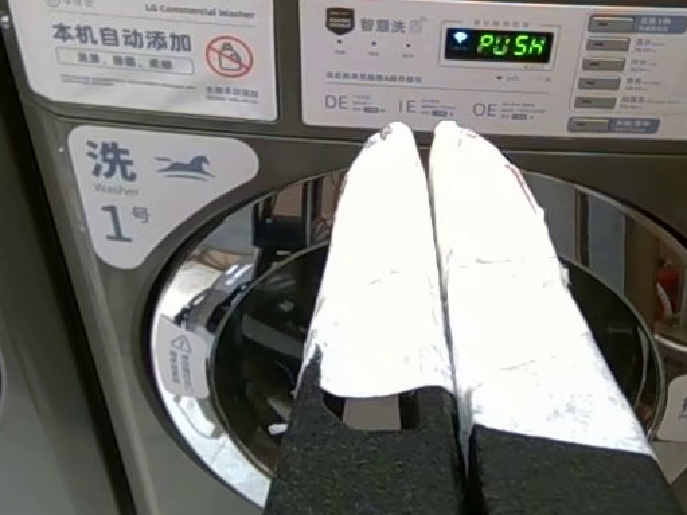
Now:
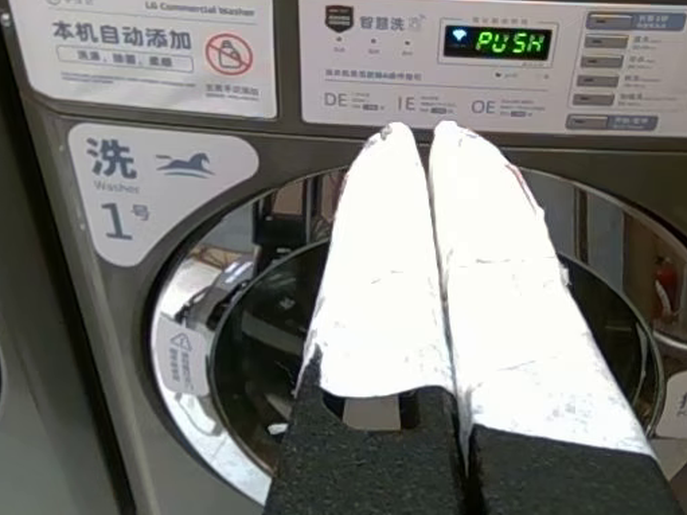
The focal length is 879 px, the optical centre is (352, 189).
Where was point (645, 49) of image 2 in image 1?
[647, 51]
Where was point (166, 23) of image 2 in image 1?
[165, 25]
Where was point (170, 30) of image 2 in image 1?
[169, 32]
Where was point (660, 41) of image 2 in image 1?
[662, 43]
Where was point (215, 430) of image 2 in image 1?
[215, 433]
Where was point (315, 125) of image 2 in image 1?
[315, 128]
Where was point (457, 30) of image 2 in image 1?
[458, 32]
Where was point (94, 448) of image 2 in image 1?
[94, 450]
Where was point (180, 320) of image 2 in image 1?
[180, 322]
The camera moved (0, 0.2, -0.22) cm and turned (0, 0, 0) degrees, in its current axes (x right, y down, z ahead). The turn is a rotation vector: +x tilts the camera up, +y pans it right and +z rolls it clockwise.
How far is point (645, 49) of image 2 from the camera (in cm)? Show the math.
In image 1: (647, 51)
Lens distortion: small
With the camera's turn undone = (647, 51) rotated by (0, 0, 0) degrees = (647, 51)
Disparity in x = 647 - 645 = 2 px, too small to triangulate
Depth ≈ 57.7 cm
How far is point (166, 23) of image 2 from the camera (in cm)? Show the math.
In image 1: (165, 25)
Lens distortion: small
With the camera's turn undone = (165, 25) rotated by (0, 0, 0) degrees = (165, 25)
Disparity in y = 25 - 23 = 2 px, too small to triangulate
Depth ≈ 59.0 cm
